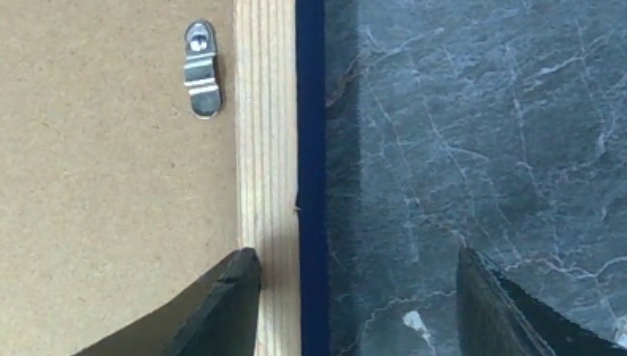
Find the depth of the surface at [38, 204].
185 mm
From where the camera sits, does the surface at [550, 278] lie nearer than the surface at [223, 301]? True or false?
False
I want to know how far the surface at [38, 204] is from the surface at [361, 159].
87 mm
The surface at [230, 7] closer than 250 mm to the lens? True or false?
True
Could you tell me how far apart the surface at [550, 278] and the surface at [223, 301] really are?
79 mm
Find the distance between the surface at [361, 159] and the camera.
165 mm
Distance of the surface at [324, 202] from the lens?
168 mm
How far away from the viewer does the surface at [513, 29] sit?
151 mm
